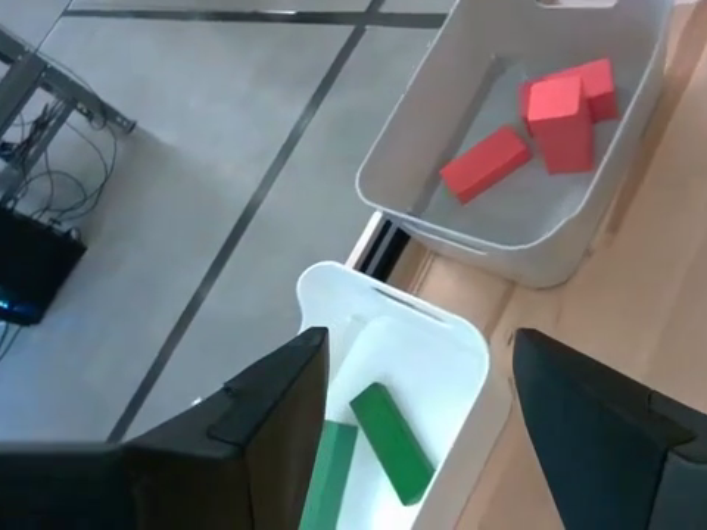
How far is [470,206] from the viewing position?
1.144 ft

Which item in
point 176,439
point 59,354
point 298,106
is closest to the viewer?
point 176,439

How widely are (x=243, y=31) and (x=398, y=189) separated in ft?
7.988

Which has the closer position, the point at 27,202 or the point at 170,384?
the point at 170,384

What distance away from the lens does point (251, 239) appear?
1.752 m

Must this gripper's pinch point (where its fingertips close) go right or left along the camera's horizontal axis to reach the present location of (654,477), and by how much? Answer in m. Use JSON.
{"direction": "right", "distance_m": 0.022}

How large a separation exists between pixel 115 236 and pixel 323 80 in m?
1.199

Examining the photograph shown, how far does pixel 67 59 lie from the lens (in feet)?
11.805

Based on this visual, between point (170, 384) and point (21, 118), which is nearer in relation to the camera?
point (170, 384)

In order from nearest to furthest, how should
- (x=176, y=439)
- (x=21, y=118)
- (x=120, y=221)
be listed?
(x=176, y=439)
(x=120, y=221)
(x=21, y=118)

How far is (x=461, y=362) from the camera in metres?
0.304

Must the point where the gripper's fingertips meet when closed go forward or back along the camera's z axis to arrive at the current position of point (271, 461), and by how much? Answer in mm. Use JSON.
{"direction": "back", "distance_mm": 43}

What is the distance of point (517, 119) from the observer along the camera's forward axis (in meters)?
0.354

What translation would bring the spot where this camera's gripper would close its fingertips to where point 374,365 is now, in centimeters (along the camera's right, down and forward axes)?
(-0.2, 5.2, 23.1)

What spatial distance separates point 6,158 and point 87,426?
1480mm

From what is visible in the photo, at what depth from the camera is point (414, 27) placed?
1.762 metres

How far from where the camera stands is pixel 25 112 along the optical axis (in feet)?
8.374

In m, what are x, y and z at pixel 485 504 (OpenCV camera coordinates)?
(0.076, 0.137, 0.266)

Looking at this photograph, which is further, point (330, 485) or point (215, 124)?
point (215, 124)

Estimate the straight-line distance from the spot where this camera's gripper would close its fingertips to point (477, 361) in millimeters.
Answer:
203

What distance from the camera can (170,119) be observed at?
2.444m

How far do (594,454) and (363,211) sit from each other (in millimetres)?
1462

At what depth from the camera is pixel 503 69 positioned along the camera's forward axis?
37.7cm

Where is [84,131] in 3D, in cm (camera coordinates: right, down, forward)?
(-152.0, -75.6, 280.2)

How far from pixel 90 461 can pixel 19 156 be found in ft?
9.658

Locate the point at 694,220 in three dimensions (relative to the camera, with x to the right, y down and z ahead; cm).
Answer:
(20.1, -2.7, 26.6)

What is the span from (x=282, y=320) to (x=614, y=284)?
4.288 ft
